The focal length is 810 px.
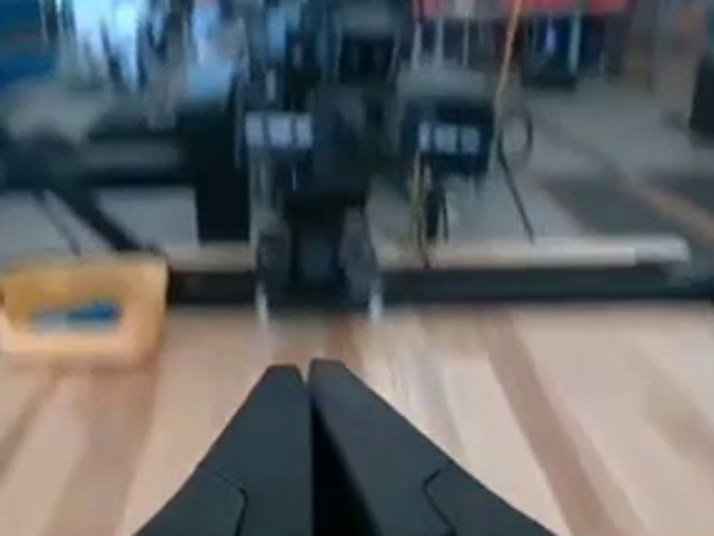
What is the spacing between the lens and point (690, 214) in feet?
13.660

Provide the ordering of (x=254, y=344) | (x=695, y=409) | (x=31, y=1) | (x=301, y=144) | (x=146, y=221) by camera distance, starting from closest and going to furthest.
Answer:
(x=301, y=144), (x=695, y=409), (x=254, y=344), (x=146, y=221), (x=31, y=1)

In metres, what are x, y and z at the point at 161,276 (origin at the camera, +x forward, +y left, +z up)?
(0.724, 0.180, -0.008)

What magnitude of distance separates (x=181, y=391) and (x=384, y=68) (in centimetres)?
29.5

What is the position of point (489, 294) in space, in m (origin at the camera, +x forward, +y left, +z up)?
(0.821, -0.124, -0.026)

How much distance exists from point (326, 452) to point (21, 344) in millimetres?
652

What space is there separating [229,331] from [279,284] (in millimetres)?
73

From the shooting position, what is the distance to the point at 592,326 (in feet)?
2.576

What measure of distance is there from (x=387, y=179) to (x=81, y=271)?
1.125ft

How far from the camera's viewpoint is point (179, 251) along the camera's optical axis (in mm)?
945

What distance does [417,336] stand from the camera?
2.459ft

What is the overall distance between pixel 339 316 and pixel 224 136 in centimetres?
47.8

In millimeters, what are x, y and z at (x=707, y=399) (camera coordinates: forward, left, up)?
(659, -258, -99)

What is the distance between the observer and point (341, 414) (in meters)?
0.088

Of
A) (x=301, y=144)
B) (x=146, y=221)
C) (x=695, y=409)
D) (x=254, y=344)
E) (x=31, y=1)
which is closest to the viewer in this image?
(x=301, y=144)

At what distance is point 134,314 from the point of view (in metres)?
0.675

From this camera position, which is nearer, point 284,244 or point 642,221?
point 284,244

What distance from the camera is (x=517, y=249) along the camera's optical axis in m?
0.951

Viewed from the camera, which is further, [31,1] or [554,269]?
[31,1]

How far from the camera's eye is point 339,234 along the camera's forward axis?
78.8cm

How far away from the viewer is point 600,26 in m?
4.847

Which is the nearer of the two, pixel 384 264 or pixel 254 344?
pixel 254 344

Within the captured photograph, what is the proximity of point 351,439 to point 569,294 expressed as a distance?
775 millimetres
